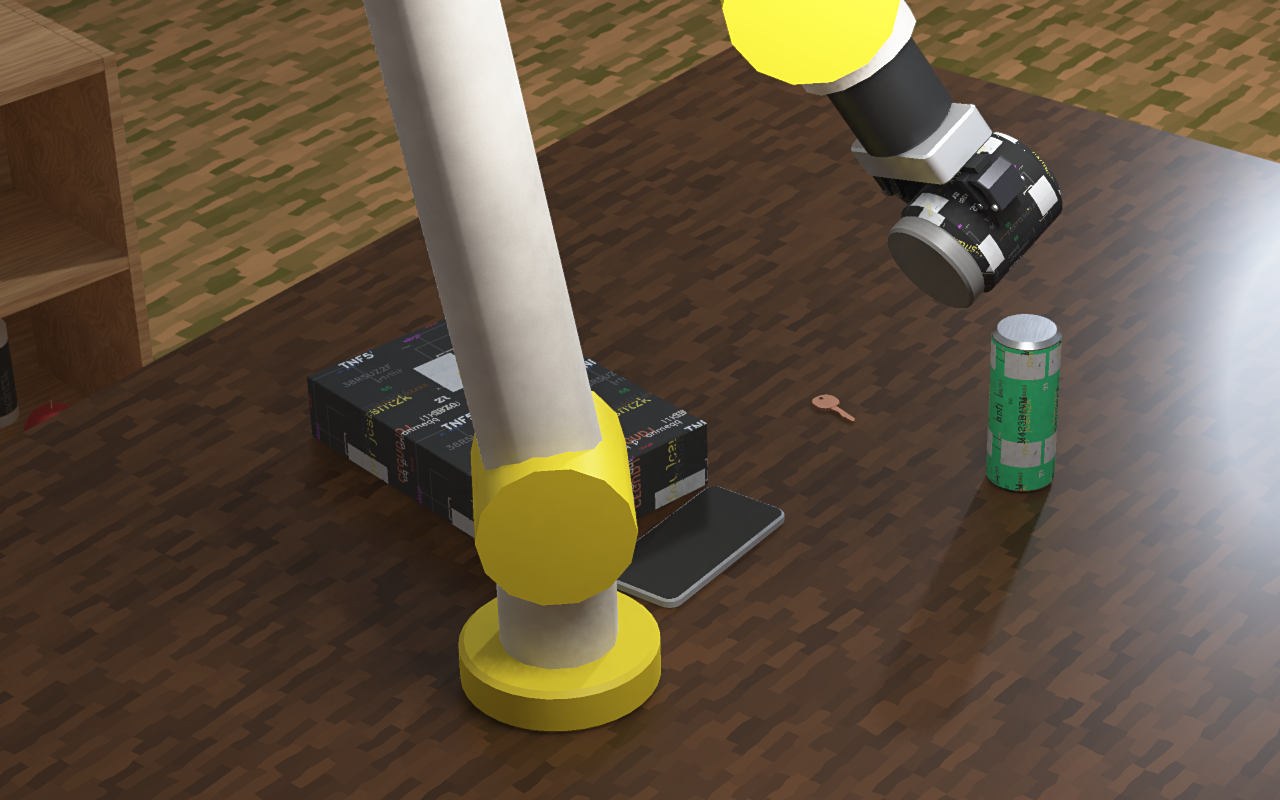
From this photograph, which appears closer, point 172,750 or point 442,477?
point 172,750

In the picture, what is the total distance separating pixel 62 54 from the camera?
3.433m

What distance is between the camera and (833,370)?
2.467m

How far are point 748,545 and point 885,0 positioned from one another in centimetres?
56.2

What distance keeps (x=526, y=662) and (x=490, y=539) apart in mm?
123

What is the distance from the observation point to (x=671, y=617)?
2.160 metres

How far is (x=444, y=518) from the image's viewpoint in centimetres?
228.1

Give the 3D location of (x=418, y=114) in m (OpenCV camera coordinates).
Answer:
(-0.138, -0.177, 1.836)

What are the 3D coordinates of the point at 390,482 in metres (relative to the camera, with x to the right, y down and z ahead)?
(-0.196, 0.065, 2.325)

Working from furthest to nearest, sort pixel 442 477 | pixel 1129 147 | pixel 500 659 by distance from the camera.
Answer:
pixel 1129 147 → pixel 442 477 → pixel 500 659

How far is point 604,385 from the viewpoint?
234.2cm

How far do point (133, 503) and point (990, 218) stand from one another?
775 millimetres

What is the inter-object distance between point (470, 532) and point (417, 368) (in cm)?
17.8

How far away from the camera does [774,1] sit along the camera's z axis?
1791 millimetres

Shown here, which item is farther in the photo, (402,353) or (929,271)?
(402,353)

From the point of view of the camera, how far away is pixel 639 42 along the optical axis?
541.0 centimetres

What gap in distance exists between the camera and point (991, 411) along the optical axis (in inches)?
89.52

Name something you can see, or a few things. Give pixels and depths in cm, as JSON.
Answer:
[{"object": "can", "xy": [1023, 403], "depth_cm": 224.9}, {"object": "phone", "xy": [696, 545], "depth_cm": 222.7}]
